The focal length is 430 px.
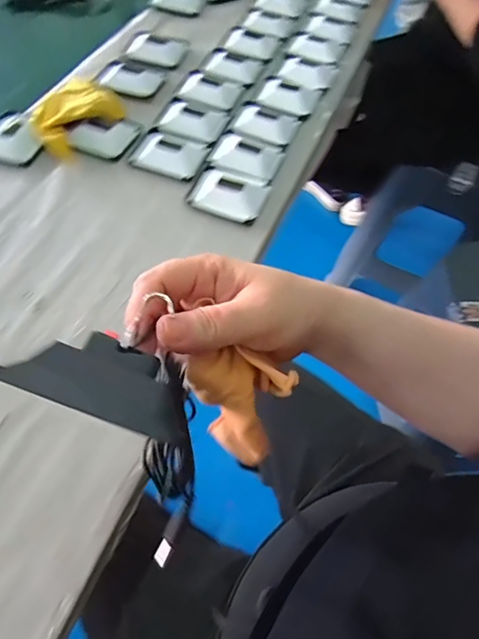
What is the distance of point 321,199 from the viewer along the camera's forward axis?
157.9 cm

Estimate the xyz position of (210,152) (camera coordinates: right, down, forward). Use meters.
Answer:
(-0.034, -0.198, 0.512)

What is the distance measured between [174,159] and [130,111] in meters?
0.11

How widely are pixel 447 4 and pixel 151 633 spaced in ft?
3.10

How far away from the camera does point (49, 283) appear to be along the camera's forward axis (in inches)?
15.70

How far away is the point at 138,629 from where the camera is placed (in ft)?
1.28

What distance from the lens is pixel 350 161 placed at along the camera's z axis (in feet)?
3.26

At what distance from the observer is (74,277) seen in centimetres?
40.3

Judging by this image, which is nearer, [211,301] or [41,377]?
[41,377]

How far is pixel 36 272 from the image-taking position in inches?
15.80

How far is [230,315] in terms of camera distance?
210mm

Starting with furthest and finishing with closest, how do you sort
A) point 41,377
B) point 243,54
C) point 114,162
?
1. point 243,54
2. point 114,162
3. point 41,377

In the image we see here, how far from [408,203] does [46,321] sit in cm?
92.2

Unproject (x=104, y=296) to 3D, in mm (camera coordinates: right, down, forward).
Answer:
(-125, -21, 398)

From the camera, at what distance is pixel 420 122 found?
0.88 meters

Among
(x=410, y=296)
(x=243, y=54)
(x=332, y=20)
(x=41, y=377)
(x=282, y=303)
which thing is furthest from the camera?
(x=410, y=296)

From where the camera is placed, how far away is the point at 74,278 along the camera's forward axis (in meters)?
0.40

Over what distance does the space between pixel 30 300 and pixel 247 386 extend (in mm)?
258

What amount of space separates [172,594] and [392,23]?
2094 millimetres

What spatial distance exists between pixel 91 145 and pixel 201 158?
0.12 metres

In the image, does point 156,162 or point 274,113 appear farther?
point 274,113

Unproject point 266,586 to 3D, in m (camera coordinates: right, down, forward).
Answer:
(0.022, 0.214, 0.341)

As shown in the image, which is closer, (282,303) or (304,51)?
(282,303)
